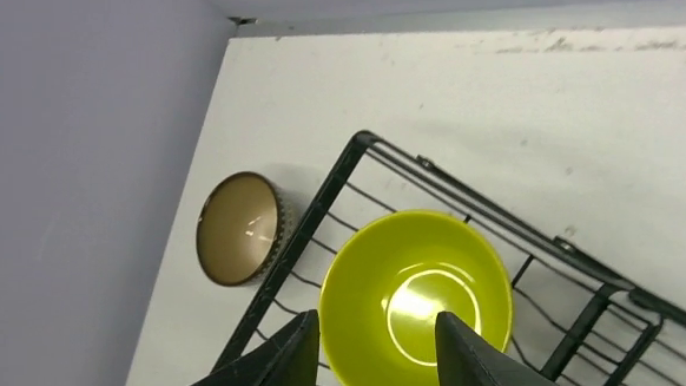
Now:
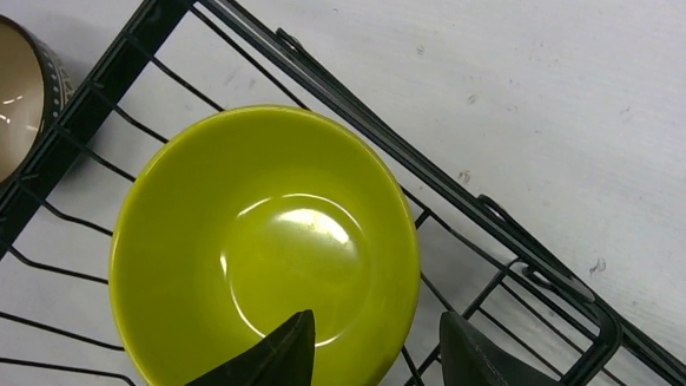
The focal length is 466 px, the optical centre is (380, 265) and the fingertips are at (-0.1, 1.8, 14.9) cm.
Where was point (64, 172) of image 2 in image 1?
[300, 254]
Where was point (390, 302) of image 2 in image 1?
[493, 331]
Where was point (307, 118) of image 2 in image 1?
[430, 215]
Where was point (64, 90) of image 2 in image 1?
[287, 210]
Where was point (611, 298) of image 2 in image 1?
out of view
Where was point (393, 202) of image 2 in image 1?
[491, 260]
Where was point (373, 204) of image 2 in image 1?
[478, 264]
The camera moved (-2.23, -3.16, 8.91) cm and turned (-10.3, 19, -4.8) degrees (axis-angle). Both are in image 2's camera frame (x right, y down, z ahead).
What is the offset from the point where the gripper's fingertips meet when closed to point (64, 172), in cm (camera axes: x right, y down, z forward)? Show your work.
Match in image 1: (300, 254)
Lens distortion: too large to triangulate
Estimated depth ≈ 18.9 cm
Right of the camera ≈ -13.1 cm
Down from the camera ≈ -3.8 cm
Offset = (right, down, depth) - fingertips = (-13.1, -3.8, 18.9) - (-0.1, 1.8, 14.9) = (-13.0, -5.6, 4.0) cm
Would closing now pinch that exact spot? no
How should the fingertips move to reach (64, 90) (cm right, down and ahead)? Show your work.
Match in image 1: (287, 210)
Lens distortion: too large to triangulate
Estimated depth ≈ 27.5 cm
Right of the camera ≈ -19.0 cm
Down from the camera ≈ -10.5 cm
Offset = (right, down, depth) - fingertips = (-19.0, -10.5, 27.5) - (-0.1, 1.8, 14.9) = (-18.9, -12.3, 12.6) cm
Would closing now pinch that exact spot? no
